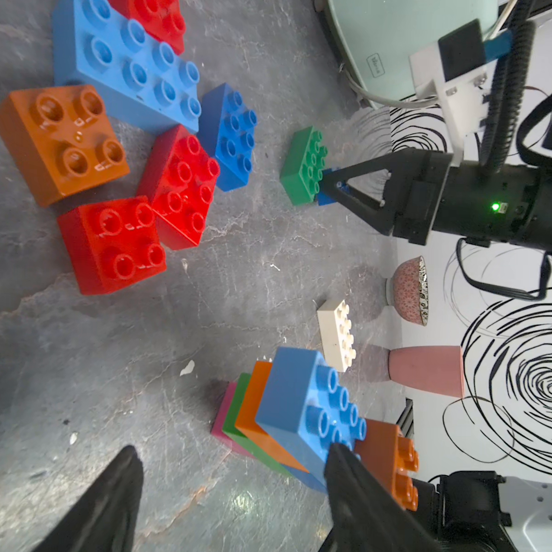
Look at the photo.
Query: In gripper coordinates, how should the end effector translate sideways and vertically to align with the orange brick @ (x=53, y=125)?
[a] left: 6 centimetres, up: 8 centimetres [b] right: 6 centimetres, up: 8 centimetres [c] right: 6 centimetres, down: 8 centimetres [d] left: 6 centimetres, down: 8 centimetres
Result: a
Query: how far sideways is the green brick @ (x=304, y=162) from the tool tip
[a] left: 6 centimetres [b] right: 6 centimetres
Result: b
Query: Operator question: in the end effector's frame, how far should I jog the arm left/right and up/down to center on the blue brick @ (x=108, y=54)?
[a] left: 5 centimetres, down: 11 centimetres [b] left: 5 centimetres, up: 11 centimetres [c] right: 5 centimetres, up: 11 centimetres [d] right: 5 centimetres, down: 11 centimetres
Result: b
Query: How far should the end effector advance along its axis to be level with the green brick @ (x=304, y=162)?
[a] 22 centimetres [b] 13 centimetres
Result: a
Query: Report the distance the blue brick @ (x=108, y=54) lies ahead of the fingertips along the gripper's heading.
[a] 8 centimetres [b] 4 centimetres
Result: a
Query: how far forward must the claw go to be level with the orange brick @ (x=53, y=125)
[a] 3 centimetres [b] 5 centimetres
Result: b
